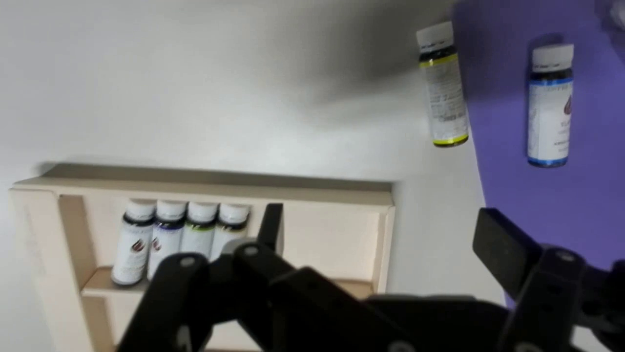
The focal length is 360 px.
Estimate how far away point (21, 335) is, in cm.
35.2
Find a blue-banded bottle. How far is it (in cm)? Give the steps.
Pixel: (550, 120)
Edges: (546, 167), (553, 44)
Apparent size = √((553 - 546)² + (167 - 44)²) = 123 px
Real size ≈ 7.9 cm
Depth = focal length · real size / apparent size = 360 · 7.9 / 123 = 23.1 cm
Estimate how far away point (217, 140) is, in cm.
27.0
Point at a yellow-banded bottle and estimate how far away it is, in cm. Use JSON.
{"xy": [446, 99], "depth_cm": 23.5}
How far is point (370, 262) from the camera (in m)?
0.30
